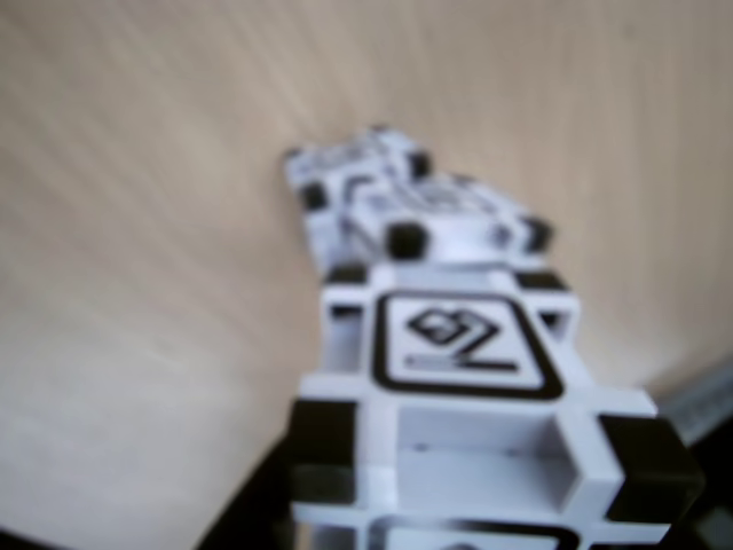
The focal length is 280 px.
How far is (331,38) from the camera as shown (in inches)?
5.35

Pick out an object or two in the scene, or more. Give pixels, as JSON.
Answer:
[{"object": "held cube", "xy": [458, 378]}, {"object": "stacked cubes", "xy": [378, 195]}]

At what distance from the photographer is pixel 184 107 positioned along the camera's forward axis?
0.153 m

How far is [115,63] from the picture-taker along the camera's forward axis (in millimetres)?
147

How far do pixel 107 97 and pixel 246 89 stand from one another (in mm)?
81

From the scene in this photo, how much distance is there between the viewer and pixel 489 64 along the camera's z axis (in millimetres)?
136

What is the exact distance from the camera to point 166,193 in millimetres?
172

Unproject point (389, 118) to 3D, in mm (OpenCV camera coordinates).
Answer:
(17, -82, 148)

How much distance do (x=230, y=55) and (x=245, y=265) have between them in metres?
0.114

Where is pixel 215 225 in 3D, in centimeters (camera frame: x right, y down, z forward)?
(-8.9, -3.1, 17.7)

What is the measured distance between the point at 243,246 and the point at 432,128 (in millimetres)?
131

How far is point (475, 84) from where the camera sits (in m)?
0.140

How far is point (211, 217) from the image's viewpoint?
0.575 ft

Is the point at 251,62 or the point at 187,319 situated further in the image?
the point at 187,319

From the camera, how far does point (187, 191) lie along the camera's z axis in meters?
0.170

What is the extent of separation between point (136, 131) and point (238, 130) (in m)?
0.061

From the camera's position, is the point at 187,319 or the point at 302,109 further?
the point at 187,319
